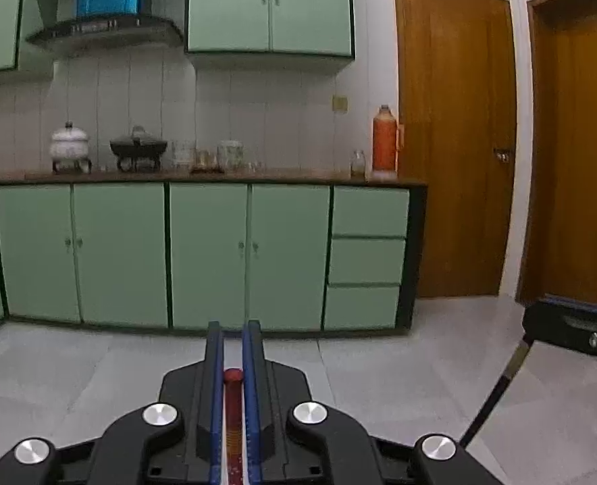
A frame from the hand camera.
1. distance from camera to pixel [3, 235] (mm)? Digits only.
1708
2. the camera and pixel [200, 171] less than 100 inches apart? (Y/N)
Y.
